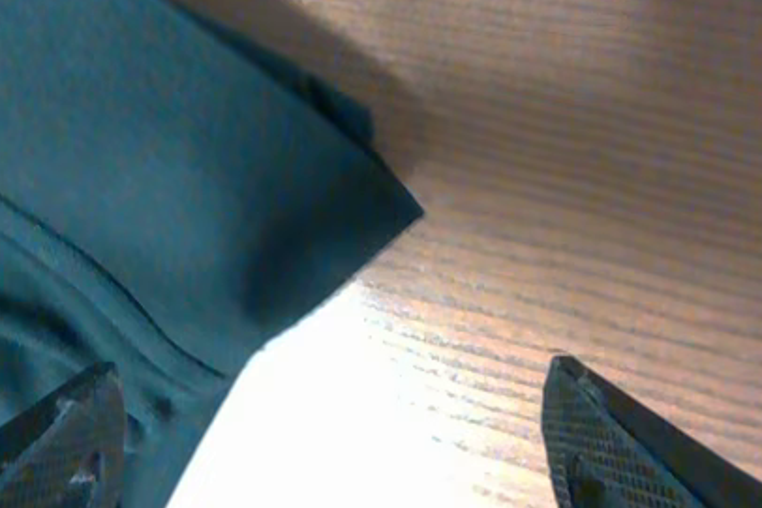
Question: Are the gripper and the fabric located at 119,195 aligned to within 0.03m?
Answer: no

Question: What's the approach distance from the fingertips to the fabric located at 119,195, in meters?
Answer: 0.078m

